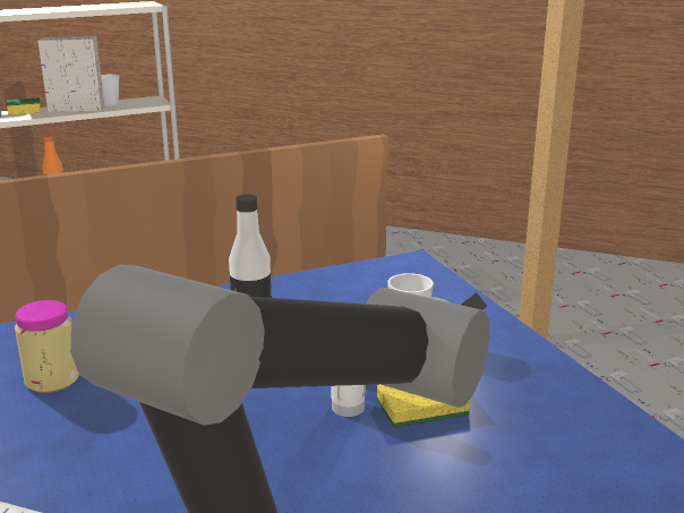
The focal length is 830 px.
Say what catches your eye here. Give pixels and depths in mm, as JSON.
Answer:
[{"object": "jar", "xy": [45, 345], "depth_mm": 1088}]

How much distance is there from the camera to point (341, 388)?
105.8 centimetres

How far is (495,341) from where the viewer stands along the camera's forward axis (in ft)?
4.13

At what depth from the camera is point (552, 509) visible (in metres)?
0.91

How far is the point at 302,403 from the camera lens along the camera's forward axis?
1099 mm

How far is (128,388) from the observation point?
1.404ft

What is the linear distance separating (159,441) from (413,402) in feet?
2.04

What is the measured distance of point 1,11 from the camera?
2.38m

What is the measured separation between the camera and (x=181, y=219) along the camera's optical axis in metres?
1.56

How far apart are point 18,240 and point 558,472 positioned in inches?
39.35

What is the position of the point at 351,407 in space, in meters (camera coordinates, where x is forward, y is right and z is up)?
(1.067, 0.012, -0.195)

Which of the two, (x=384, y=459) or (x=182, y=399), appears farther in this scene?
(x=384, y=459)

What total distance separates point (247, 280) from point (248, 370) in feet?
2.42

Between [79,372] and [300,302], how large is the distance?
0.14m

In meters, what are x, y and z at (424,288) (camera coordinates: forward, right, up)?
(1.236, 0.122, -0.047)

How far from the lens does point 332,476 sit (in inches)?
37.79
